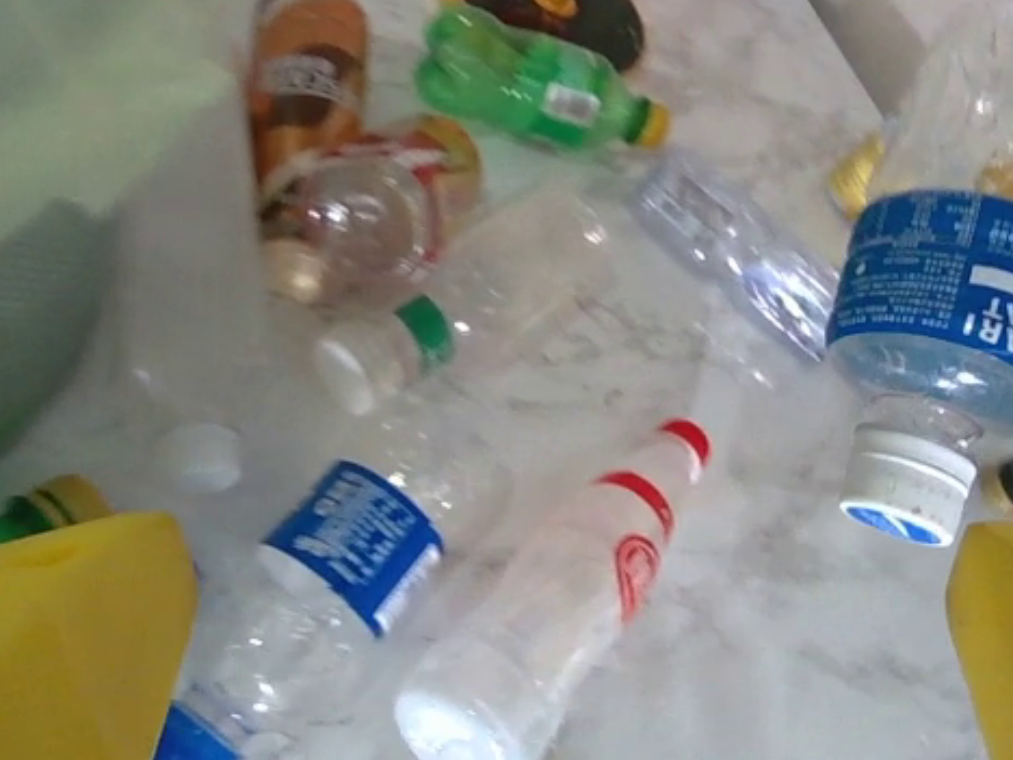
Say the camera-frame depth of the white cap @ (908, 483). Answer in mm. 214 mm.
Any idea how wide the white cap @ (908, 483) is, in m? 0.030 m.
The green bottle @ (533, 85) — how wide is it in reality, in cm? 5.8 cm.
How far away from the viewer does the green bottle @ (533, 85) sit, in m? 0.485 m.
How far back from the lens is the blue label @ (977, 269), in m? 0.213 m.
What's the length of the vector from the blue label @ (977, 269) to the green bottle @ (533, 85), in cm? 31.9 cm.
